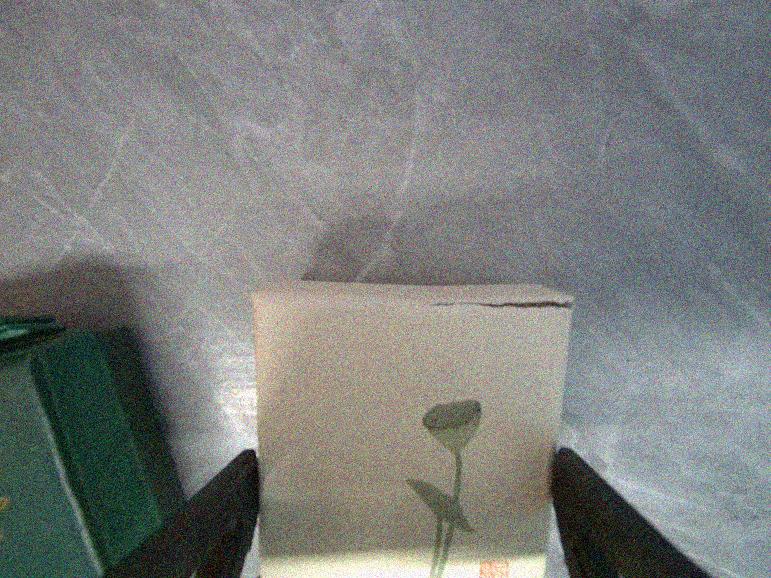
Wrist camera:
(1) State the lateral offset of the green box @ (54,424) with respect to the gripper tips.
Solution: Maybe 0.096m to the left.
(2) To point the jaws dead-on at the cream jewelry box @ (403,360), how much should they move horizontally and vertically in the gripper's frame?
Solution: I'd say 0.001m to the left and 0.035m up.
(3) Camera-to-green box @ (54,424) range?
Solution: 0.088m.
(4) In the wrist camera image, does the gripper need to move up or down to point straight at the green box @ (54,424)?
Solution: Shift up.
